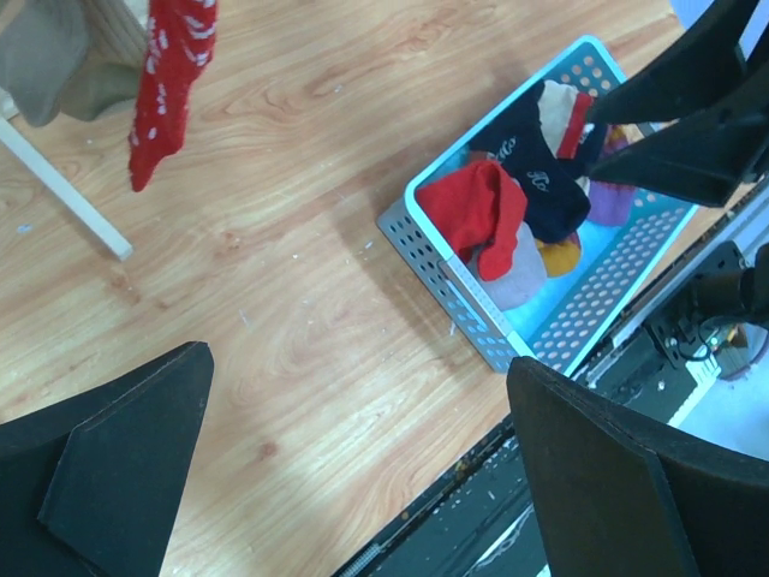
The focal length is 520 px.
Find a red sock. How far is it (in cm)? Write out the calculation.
Location: (471, 203)
Endpoints: (448, 242), (520, 189)
Size in the image = √((520 - 448)² + (242 - 189)²) = 89 px
Physical size ≈ 7.4 cm
Depth = focal length · physical size / size in the image = 520 · 7.4 / 89 = 43.2 cm
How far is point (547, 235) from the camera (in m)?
0.50
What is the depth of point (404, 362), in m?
0.47
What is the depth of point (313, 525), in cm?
42.2
